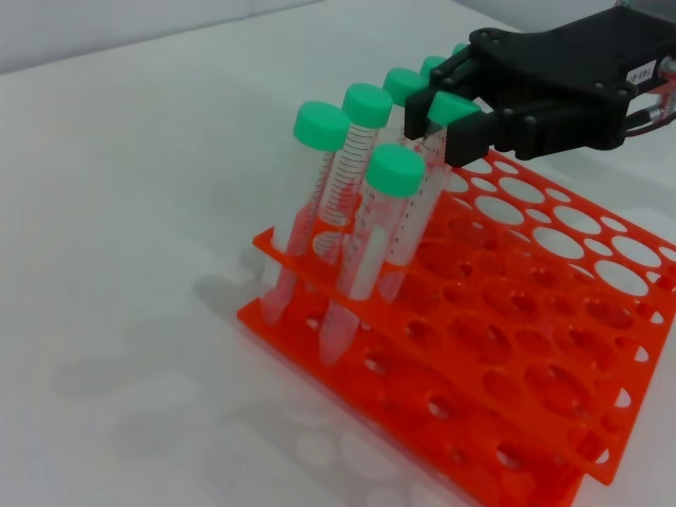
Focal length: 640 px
What depth does the camera see the spot at pixel (493, 471) at?
(a) 13.0 centimetres
(b) 27.4 centimetres
Answer: (b) 27.4 centimetres
What depth does the camera see the spot at pixel (110, 264) at?
(a) 14.9 centimetres
(b) 32.0 centimetres
(c) 21.9 centimetres
Answer: (b) 32.0 centimetres
What depth does the camera see the spot at pixel (52, 317) at?
(a) 55.8 centimetres
(b) 28.6 centimetres
Answer: (b) 28.6 centimetres
What depth does the camera see the spot at pixel (161, 42) at?
(a) 29.6 centimetres
(b) 53.1 centimetres
Answer: (b) 53.1 centimetres
What depth does the camera see the spot at pixel (641, 450) at?
(a) 70.2 centimetres
(b) 31.9 centimetres
(c) 6.6 centimetres
(d) 14.5 centimetres
Answer: (b) 31.9 centimetres
What depth does the camera see the spot at pixel (375, 195) at?
(a) 3.4 centimetres
(b) 12.6 centimetres
(c) 24.1 centimetres
(d) 6.5 centimetres
Answer: (c) 24.1 centimetres
I want to know how far the spot at pixel (167, 456) is from the camera.
(a) 24.9 centimetres
(b) 66.3 centimetres
(c) 40.6 centimetres
(d) 15.3 centimetres
Answer: (a) 24.9 centimetres
What's the length of the vector from the spot at pixel (641, 450) to the spot at pixel (52, 317)?
(a) 28.5 centimetres
(b) 16.6 centimetres
Answer: (a) 28.5 centimetres
